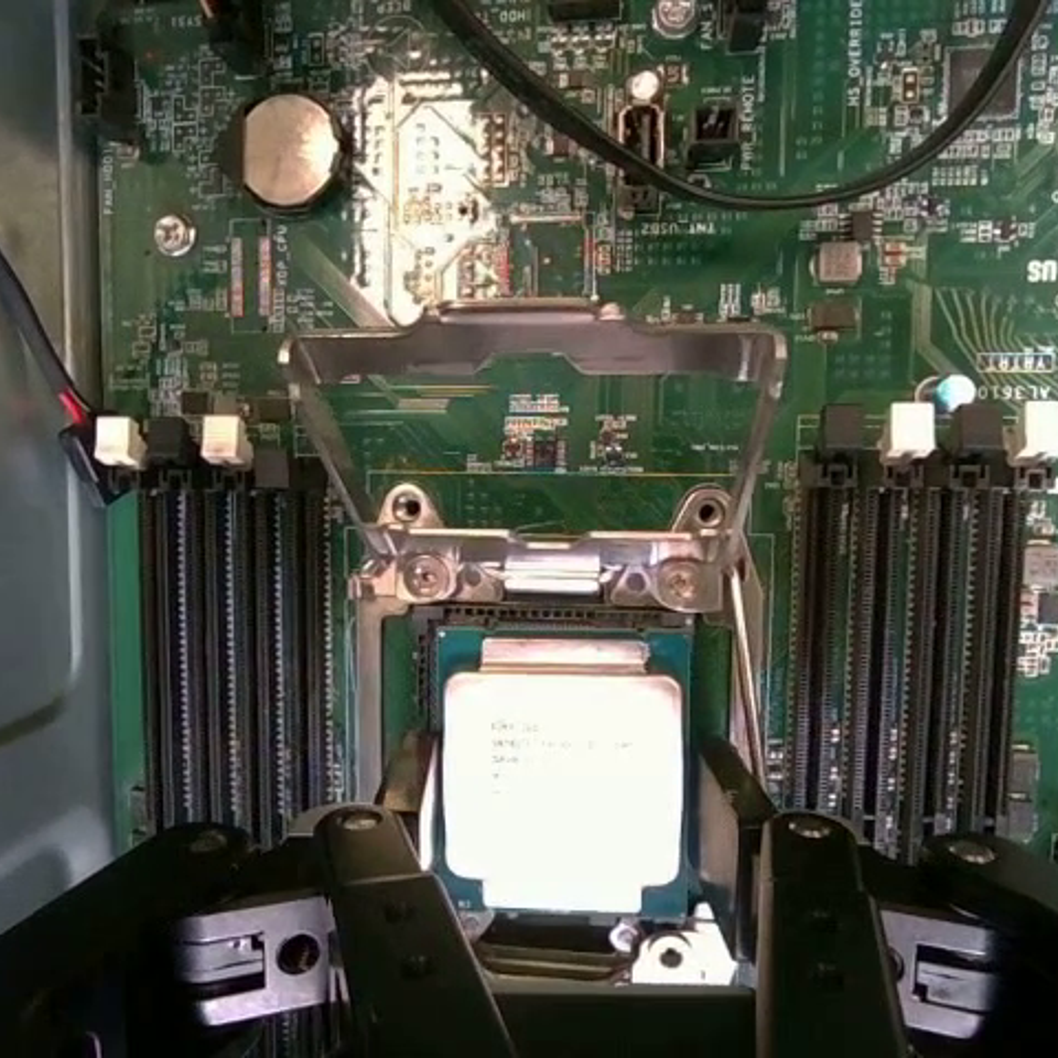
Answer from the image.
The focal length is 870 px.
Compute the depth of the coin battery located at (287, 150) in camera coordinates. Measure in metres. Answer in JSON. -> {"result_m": 0.160}
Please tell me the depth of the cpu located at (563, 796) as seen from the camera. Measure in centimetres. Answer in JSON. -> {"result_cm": 15.0}
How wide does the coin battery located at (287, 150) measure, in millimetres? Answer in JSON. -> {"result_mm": 19}
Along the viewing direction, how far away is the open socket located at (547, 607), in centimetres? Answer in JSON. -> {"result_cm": 16.0}
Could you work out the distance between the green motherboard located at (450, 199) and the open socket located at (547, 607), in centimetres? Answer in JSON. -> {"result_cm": 7.8}
